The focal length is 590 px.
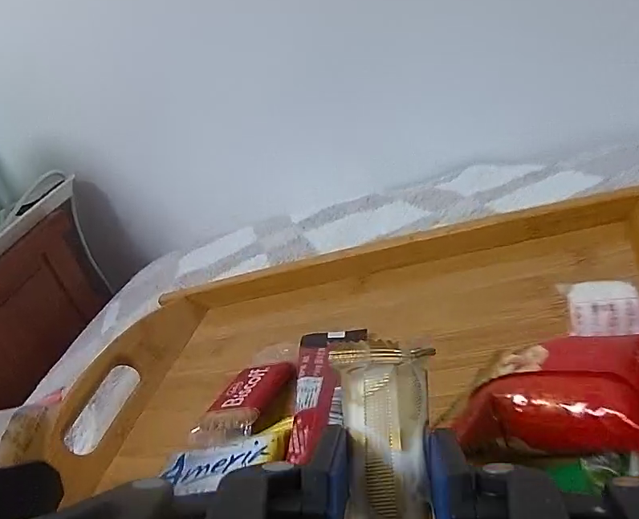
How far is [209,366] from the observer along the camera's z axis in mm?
374

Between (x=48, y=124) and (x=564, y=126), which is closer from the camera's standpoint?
(x=564, y=126)

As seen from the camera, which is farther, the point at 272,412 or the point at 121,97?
the point at 121,97

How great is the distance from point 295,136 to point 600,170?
31.3 centimetres

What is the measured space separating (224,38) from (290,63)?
2.98 inches

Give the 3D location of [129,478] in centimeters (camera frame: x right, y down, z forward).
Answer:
(-10.8, 11.8, 30.4)

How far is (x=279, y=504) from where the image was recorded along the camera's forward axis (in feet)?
0.309

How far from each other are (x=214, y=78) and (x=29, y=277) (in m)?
0.298

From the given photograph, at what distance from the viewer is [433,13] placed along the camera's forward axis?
0.510 metres

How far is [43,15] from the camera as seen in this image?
62.5 centimetres

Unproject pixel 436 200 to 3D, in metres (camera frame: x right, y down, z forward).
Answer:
(0.100, -0.051, 0.509)

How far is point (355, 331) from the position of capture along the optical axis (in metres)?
0.324

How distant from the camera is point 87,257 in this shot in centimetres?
76.3

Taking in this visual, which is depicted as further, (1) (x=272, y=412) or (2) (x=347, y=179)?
(2) (x=347, y=179)

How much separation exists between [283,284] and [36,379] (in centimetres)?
36.2

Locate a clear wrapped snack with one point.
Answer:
(383, 424)

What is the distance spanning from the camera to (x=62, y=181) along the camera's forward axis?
72.9 cm

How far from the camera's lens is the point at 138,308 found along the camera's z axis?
570 millimetres
